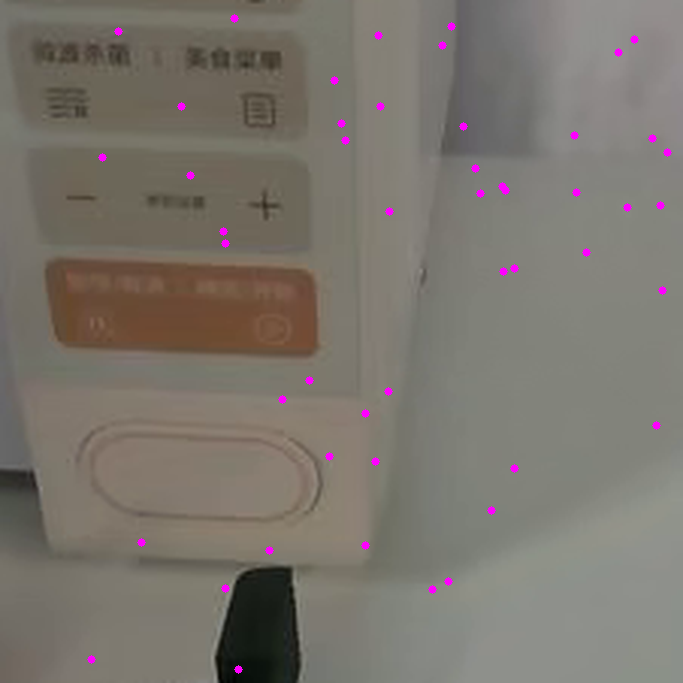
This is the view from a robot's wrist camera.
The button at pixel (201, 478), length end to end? 0.057 m
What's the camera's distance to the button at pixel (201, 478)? 0.283 m
